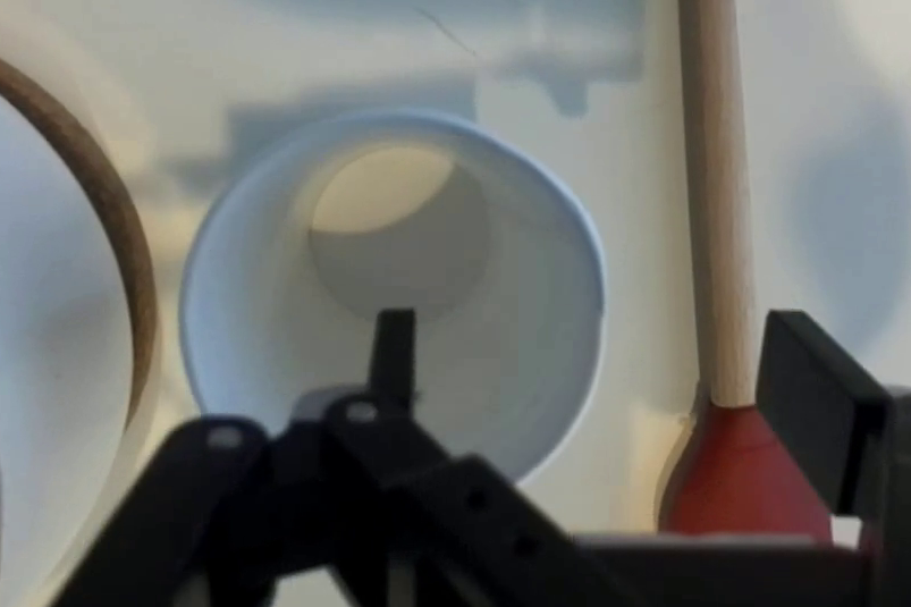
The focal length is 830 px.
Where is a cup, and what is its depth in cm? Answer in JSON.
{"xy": [389, 215], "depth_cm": 27.8}
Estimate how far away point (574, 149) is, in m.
0.277
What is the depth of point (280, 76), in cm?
26.8
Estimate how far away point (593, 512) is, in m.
0.305
